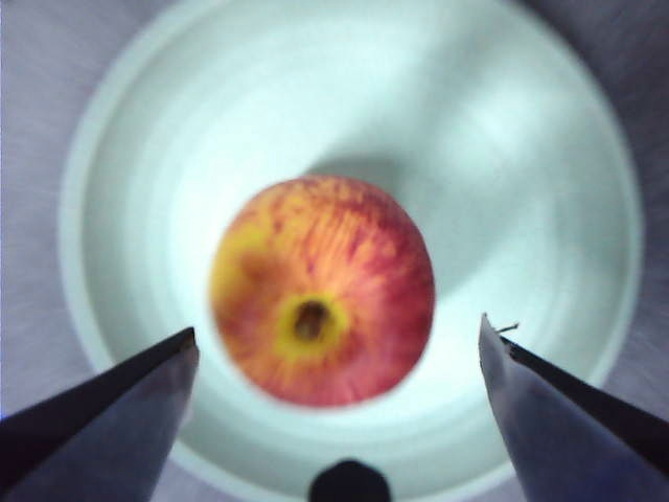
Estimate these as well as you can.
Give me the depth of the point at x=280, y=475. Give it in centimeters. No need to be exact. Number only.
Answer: 19
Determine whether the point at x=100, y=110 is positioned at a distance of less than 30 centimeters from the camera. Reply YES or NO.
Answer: YES
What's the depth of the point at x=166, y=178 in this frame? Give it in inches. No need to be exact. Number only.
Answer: 7
